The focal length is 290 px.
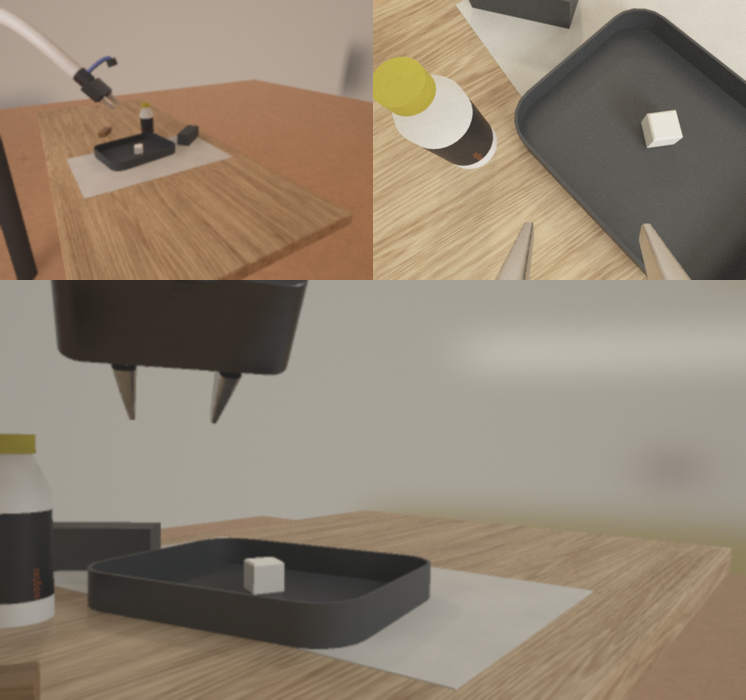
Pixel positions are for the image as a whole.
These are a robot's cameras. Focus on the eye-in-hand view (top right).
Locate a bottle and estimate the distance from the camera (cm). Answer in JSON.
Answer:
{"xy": [434, 113], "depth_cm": 17.4}

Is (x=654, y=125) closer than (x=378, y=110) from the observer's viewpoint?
Yes

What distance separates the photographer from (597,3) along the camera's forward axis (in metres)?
0.315

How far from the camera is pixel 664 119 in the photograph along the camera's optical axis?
0.248 metres

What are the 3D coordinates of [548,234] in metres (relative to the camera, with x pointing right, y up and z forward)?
(-0.010, -0.081, 0.252)

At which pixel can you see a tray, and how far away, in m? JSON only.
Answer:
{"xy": [615, 154], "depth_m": 0.266}

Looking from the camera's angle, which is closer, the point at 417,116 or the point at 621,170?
the point at 417,116

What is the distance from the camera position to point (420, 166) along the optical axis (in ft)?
0.894

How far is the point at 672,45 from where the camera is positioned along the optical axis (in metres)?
0.291

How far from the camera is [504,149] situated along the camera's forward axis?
0.900 ft

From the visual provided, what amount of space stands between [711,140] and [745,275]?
11.0 centimetres

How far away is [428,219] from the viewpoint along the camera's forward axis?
25.9cm

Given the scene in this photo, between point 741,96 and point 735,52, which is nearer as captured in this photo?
point 741,96

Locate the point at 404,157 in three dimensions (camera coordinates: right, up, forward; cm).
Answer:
(-14.4, -1.7, 27.5)

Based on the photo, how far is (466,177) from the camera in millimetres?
268

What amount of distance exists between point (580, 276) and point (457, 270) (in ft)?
0.338

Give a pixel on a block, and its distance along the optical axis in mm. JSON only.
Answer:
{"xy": [661, 129], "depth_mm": 246}

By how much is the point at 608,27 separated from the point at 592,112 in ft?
0.271

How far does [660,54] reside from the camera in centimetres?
29.2

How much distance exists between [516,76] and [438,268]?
0.612ft
